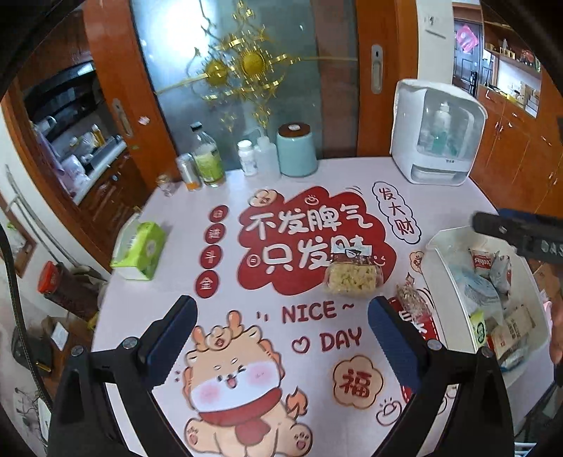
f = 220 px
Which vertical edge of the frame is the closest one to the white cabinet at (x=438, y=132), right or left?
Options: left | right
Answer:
right
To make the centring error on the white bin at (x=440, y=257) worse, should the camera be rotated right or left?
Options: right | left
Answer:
left
